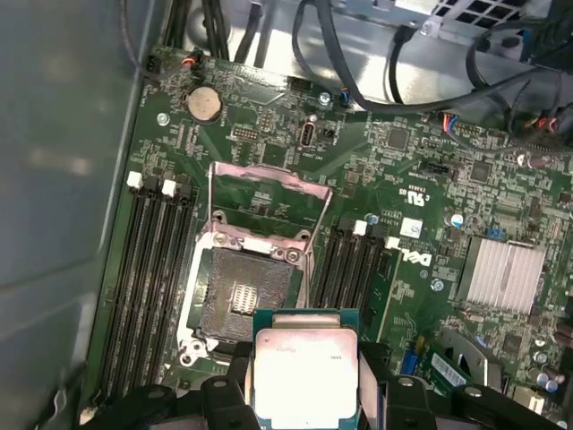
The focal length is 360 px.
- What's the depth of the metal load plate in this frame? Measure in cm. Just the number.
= 22.6
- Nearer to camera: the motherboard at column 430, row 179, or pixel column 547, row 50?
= pixel column 547, row 50
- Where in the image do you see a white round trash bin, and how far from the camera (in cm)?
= White round trash bin not found
